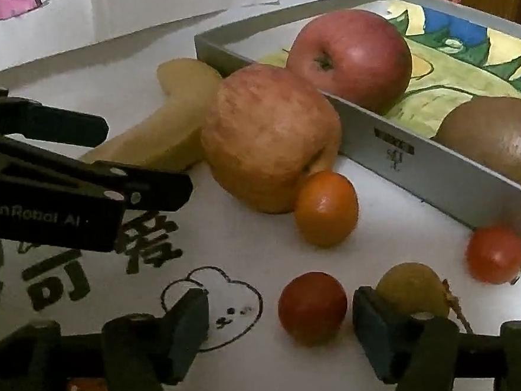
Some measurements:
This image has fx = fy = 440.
| camera-nearest of the banana at (164, 141) and the cherry tomato at (495, 256) | the cherry tomato |
| the apple at (354, 56) - width | 7 cm |
